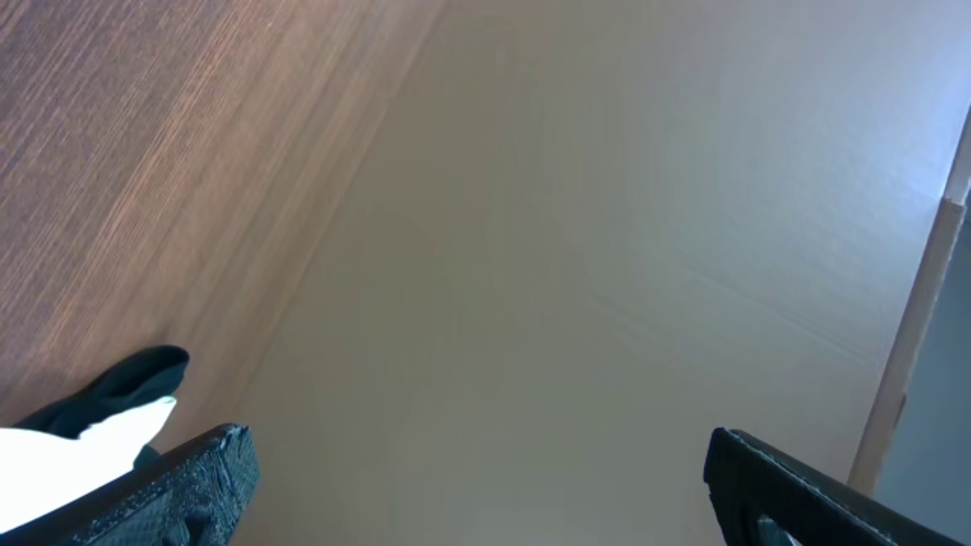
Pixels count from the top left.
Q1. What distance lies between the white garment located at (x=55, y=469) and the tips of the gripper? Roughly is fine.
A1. Around 0.25 m

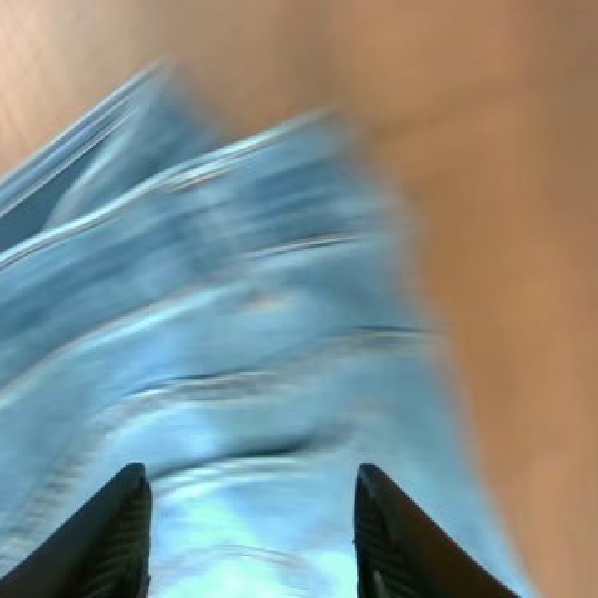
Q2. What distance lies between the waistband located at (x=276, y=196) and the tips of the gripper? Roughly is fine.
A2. Around 0.16 m

